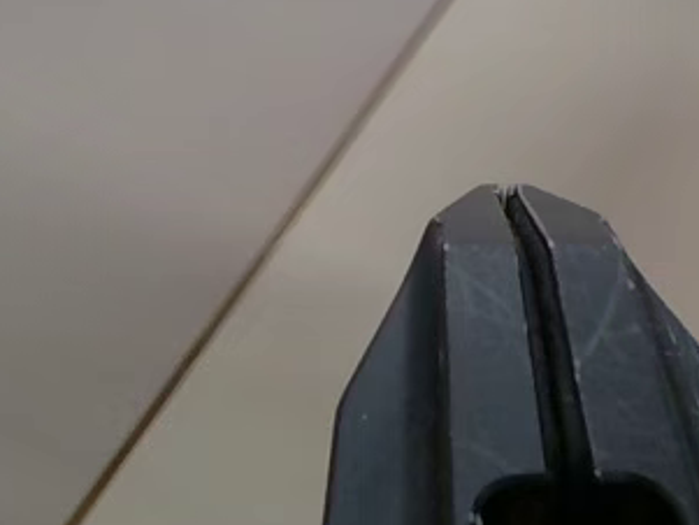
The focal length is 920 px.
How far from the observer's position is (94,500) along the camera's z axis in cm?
16.3

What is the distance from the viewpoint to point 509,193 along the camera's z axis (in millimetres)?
85

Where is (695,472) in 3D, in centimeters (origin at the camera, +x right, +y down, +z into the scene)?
(2.3, 1.4, 6.1)

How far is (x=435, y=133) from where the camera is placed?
19.9 cm

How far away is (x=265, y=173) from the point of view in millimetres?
197

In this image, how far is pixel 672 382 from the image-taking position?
0.216ft

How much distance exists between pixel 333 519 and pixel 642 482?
0.020 metres

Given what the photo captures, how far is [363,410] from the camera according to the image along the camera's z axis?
0.223 ft

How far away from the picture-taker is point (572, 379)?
2.58 inches

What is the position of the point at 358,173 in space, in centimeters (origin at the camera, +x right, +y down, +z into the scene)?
(0.2, -1.9, 19.5)

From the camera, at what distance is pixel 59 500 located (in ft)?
0.536

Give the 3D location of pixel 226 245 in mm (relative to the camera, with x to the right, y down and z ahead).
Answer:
(-24, -4, 189)

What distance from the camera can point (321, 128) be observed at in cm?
20.2

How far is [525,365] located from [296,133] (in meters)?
0.142
